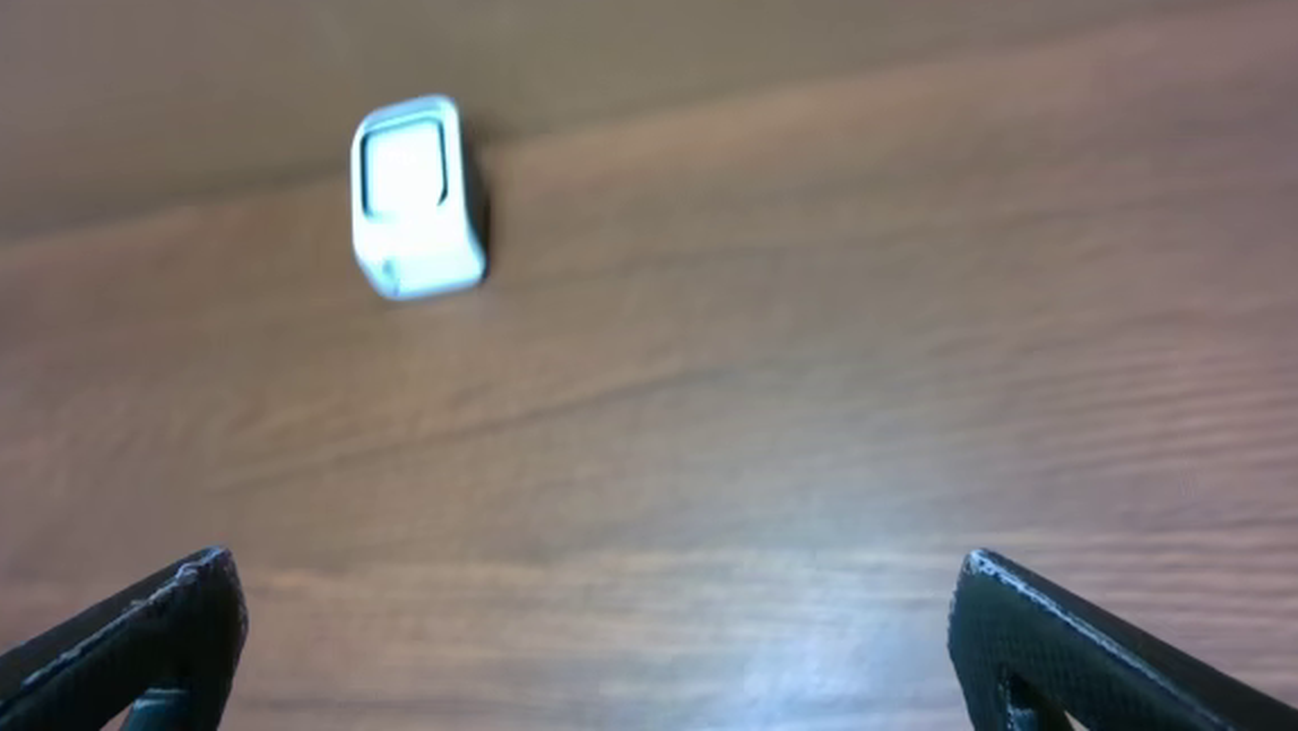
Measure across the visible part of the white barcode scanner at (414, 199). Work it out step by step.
Physical size ≈ 14.9 cm
Endpoints: (396, 104), (432, 293)
Size in pixels = sqrt((432 - 396)^2 + (293 - 104)^2) = 192 px
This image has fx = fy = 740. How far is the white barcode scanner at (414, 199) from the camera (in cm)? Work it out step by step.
Depth = focal length * physical size / size in pixels = 740 * 14.9 / 192 = 57.4 cm
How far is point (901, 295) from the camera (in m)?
0.466
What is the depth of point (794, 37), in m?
0.574
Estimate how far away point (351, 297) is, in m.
0.605
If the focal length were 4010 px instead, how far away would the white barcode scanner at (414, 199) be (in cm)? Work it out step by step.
Depth = focal length * physical size / size in pixels = 4010 * 14.9 / 192 = 311.2 cm
